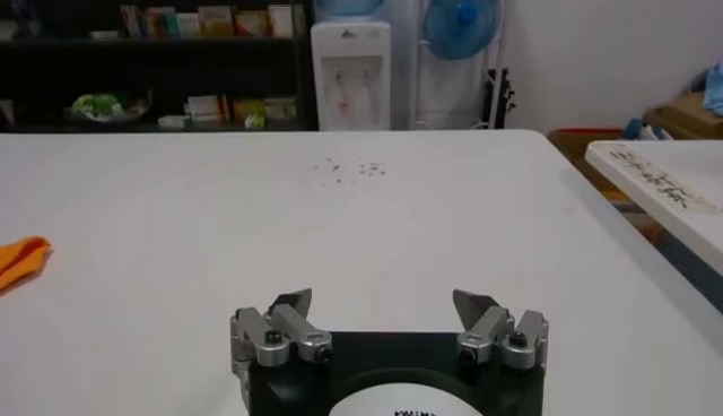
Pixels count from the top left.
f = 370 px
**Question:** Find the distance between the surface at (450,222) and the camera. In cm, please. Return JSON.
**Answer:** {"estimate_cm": 41.0}

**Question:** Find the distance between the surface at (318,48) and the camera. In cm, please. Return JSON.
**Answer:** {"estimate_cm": 137.8}

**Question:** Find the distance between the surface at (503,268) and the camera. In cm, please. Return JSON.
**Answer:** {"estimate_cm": 34.4}

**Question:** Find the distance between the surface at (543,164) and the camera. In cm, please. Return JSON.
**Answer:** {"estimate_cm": 52.2}

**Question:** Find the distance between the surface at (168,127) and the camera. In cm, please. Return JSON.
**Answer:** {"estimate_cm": 171.0}

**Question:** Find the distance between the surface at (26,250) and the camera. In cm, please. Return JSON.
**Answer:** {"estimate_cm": 36.8}

